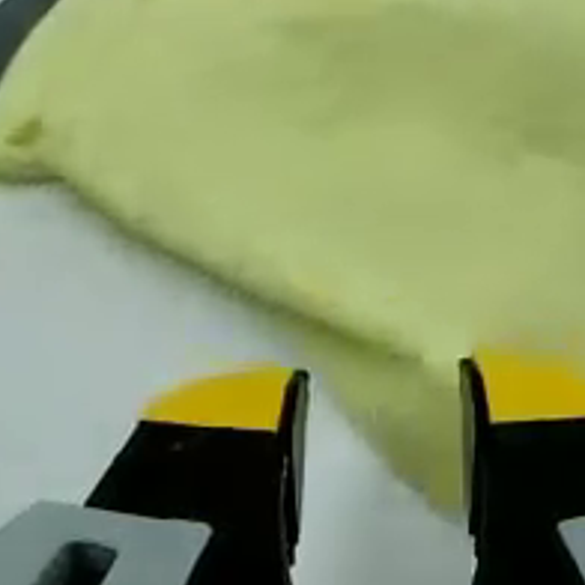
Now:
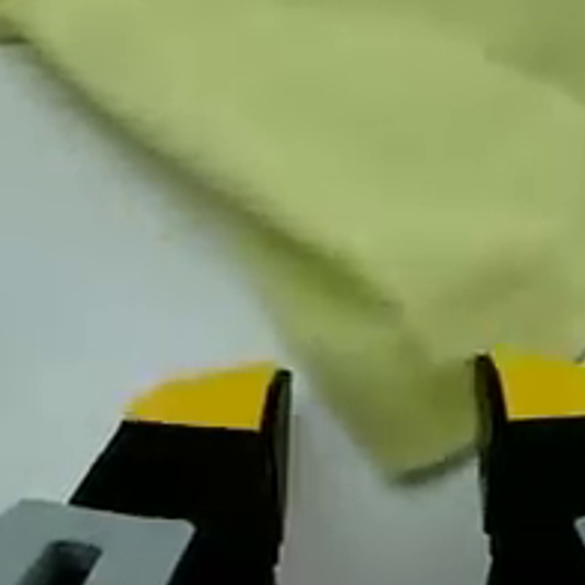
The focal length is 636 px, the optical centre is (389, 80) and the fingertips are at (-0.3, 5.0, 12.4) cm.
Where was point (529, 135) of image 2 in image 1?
[525, 198]
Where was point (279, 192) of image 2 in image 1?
[314, 286]
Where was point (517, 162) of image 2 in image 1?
[519, 228]
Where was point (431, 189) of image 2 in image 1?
[445, 264]
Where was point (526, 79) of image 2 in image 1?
[519, 148]
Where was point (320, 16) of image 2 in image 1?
[325, 119]
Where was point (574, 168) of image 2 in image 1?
[568, 220]
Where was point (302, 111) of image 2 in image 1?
[323, 212]
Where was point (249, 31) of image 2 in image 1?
[265, 145]
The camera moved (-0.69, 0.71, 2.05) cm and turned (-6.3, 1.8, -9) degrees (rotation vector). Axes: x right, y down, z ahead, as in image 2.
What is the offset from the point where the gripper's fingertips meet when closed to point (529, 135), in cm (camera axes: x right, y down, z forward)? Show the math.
Match in image 1: (525, 198)
Lens distortion: small
Corrected for the turn = (525, 198) rotated by (6.3, -1.8, 9) degrees = (488, 144)
Shift in x = 488 - 529 = -41 px
Pixels from centre = 488 - 389 = 99 px
Depth = (focal length * move right - pixels from centre * move ahead) / shift = (636 * (-0.69) - 99 * 2.05) / (-41) = (-438.84 - 202.95) / (-41) = -641.79 / (-41) = 15.7 cm
Right of the camera = (x - centre x) * depth / focal length = (529 - 389) * 15.7 / 636 = 3.5 cm
Down from the camera = (y - centre y) * depth / focal length = (135 - 80) * 15.7 / 636 = 1.4 cm
Offset = (right, down, depth) - fingertips = (3.5, 1.4, 15.7) - (-0.3, 5.0, 12.4) = (3.8, -3.6, 3.3) cm
Is that point where the fingertips would close? no
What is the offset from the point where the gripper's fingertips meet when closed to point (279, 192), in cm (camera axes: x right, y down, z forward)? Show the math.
Match in image 1: (314, 286)
Lens distortion: too large to triangulate
Depth ~ 14.4 cm
Right of the camera = (x - centre x) * depth / focal length = (279 - 389) * 14.4 / 636 = -2.5 cm
Down from the camera = (y - centre y) * depth / focal length = (192 - 80) * 14.4 / 636 = 2.5 cm
Offset = (right, down, depth) - fingertips = (-2.5, 2.5, 14.4) - (-0.3, 5.0, 12.4) = (-2.2, -2.5, 2.0) cm
Is that point where the fingertips would close? no
